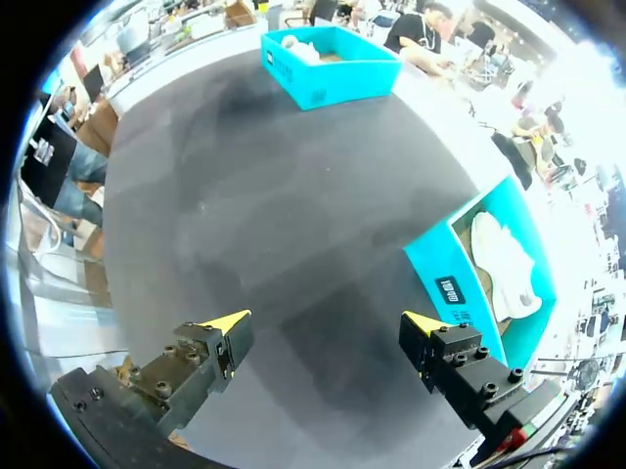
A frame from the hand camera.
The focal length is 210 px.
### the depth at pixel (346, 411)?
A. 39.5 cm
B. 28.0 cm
B

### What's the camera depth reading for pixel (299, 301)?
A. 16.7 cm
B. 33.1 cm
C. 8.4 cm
B

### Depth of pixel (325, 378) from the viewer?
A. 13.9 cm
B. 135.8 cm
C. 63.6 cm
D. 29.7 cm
D

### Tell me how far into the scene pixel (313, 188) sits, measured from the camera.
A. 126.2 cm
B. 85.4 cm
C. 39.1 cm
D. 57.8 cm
C

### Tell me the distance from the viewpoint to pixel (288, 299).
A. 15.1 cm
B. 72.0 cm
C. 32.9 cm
C

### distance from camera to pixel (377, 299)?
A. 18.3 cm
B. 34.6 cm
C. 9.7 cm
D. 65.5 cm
B

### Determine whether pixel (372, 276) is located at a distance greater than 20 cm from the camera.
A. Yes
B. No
A

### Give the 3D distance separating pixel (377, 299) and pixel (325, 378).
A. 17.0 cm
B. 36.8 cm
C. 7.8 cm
A

